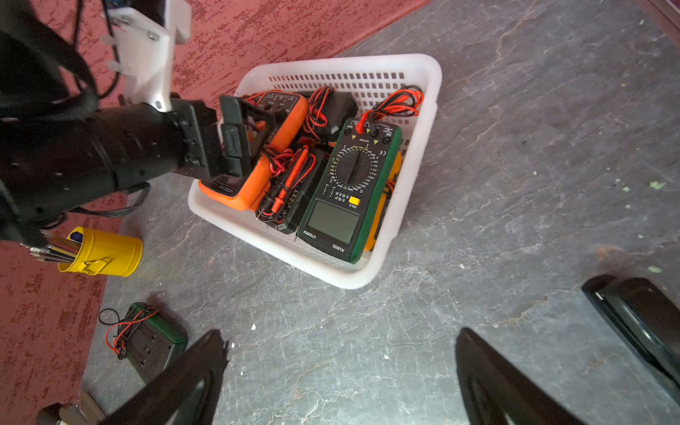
When the gripper slides sideways to push the orange meter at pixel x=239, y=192, which side of the gripper leads, right or left, from the camera's view? left
If the gripper moved right, as seen from its wrist camera, would that carry it toward the orange meter? no
